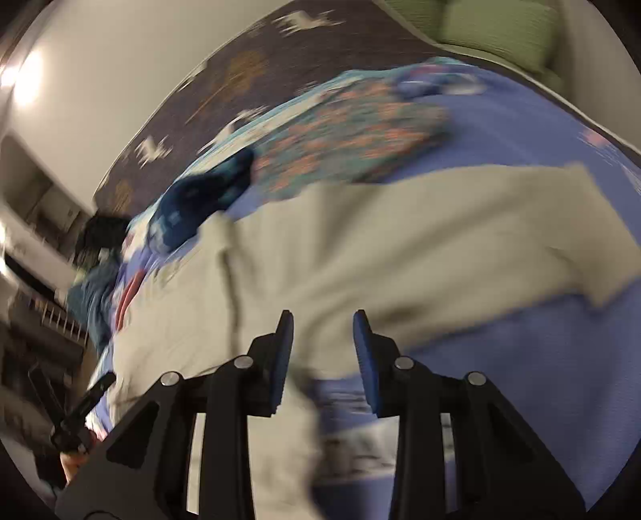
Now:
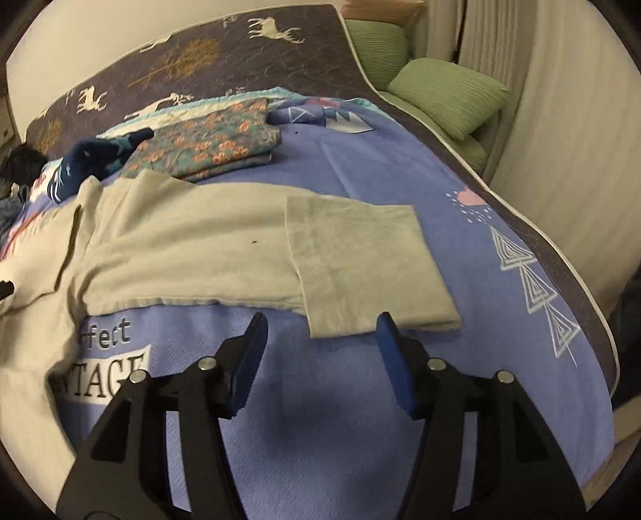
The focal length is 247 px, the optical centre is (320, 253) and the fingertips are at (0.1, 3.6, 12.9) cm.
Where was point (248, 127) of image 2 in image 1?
[398, 110]
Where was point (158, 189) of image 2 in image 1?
[343, 201]
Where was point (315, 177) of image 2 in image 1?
[492, 149]
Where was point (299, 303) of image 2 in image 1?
[575, 284]
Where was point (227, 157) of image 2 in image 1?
[409, 146]
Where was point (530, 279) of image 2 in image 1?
out of view
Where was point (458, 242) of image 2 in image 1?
[616, 189]
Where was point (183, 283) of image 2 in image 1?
[463, 304]
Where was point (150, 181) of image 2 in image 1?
[331, 193]
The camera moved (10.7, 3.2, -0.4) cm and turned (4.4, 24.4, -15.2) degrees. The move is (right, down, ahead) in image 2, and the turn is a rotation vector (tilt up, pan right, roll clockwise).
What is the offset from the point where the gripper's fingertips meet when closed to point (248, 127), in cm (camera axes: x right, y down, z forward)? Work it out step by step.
In image 1: (398, 110)
Lens distortion: too large to triangulate
Estimated depth: about 27.3 cm
Right of the camera: about -9.1 cm
Down from the camera: about -16.0 cm
Offset = (right, down, depth) - fingertips = (-9.1, -16.0, 27.3) - (0.1, 3.6, 12.9) = (-9.2, -19.6, 14.4) cm
Between the fingers? no
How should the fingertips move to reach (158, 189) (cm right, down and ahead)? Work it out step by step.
In image 1: (343, 201)
Lens distortion: too large to triangulate
Estimated depth: about 20.7 cm
Right of the camera: about -16.7 cm
Down from the camera: about -6.7 cm
Offset = (right, down, depth) - fingertips = (-16.7, -6.7, 20.7) - (0.1, 3.6, 12.9) = (-16.8, -10.3, 7.8) cm
Between the fingers? no
